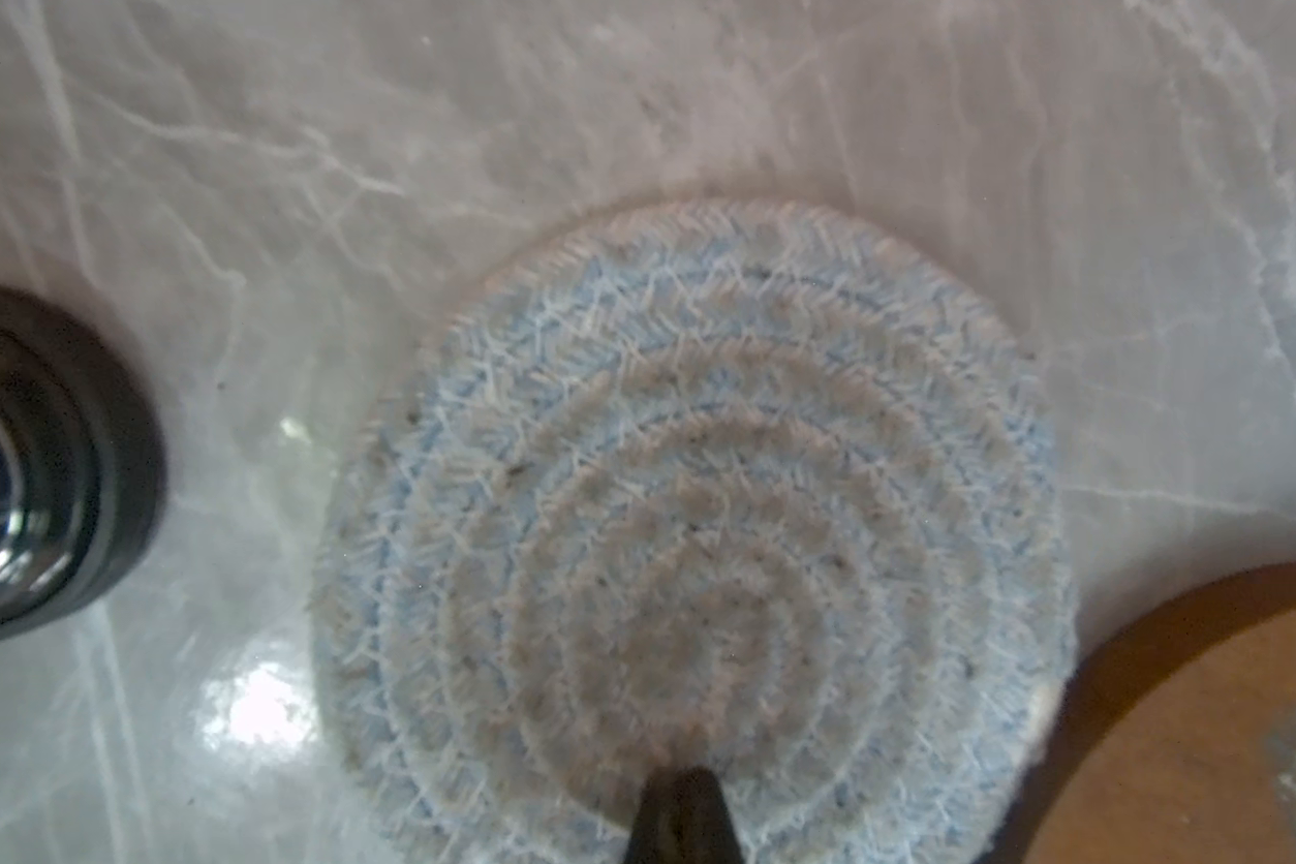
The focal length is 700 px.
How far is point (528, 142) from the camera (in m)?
0.089
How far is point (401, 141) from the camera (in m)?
0.088
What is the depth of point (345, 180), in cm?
8.9
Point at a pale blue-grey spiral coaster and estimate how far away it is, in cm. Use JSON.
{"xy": [688, 559], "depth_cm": 9.4}
